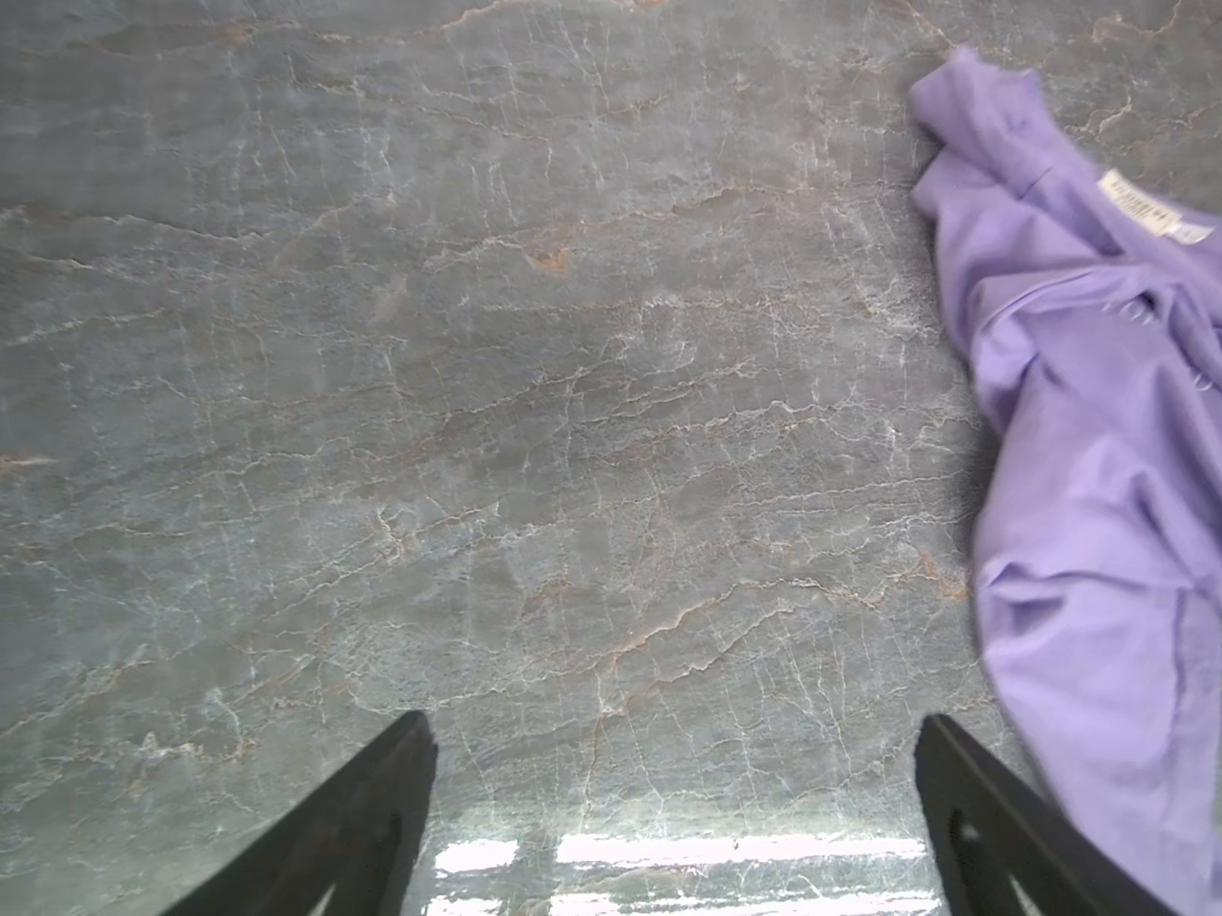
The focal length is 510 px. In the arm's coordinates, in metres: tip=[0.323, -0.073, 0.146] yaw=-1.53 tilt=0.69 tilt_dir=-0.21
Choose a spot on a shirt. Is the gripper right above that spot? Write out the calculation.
Shirt: at (1152, 477)
Going straight down, the gripper lands at: (608, 638)
Error right in the image: about 0.260 m
Error up in the image: about 0.067 m
Image right, in the arm's axes = (cos(yaw), sin(yaw)) = (cos(-1.53), sin(-1.53)) = (0.041, -0.999)
Image up, in the arm's axes = (-sin(yaw), cos(yaw)) = (0.999, 0.041)
Move = error right * image right + error up * image up = 0.260 * (0.041, -0.999) + 0.067 * (0.999, 0.041) = (0.078, -0.257) m
Target = tip + move = (0.323, -0.073) + (0.078, -0.257) = (0.401, -0.330) m
Length of the move = sqrt(0.078^2 + (-0.257)^2) = 0.269 m
Lined up (within 0.02 m)? 0.269 >= 0.02, so no
